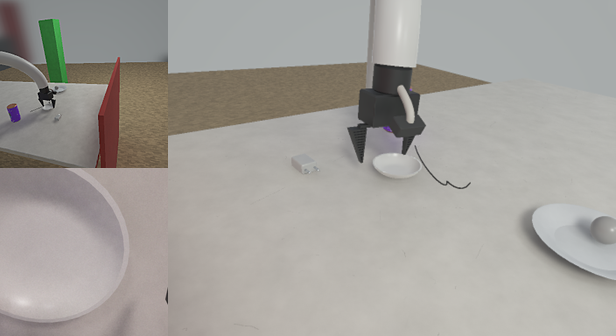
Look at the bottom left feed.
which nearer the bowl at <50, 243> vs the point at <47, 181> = point at <47, 181>
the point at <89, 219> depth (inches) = 4.2
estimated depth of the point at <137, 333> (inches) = 6.1
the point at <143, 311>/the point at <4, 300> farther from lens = point at <143, 311>
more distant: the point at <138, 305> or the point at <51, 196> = point at <138, 305>
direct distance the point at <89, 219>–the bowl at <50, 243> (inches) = 1.1
